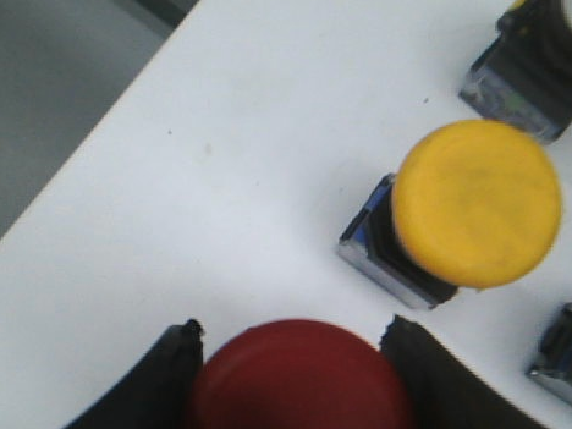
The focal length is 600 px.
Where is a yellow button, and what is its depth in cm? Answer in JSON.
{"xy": [476, 190], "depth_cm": 13.4}
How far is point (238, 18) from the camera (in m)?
0.22
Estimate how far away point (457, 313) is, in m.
0.20
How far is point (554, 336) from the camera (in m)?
0.20
